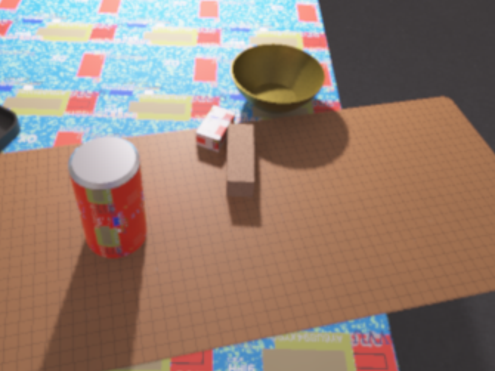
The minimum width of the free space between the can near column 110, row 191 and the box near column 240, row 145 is 9.9 centimetres.
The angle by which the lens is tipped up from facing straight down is 40°.
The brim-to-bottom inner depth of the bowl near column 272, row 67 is 4.7 centimetres.
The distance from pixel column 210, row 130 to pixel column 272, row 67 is 16.3 centimetres.
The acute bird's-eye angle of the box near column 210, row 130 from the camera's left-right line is 69°.
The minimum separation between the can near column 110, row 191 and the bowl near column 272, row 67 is 20.1 centimetres.
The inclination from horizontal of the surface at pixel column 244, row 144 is 0°.
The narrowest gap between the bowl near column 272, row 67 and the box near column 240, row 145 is 3.0 centimetres.
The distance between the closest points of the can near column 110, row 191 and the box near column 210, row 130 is 12.8 centimetres.
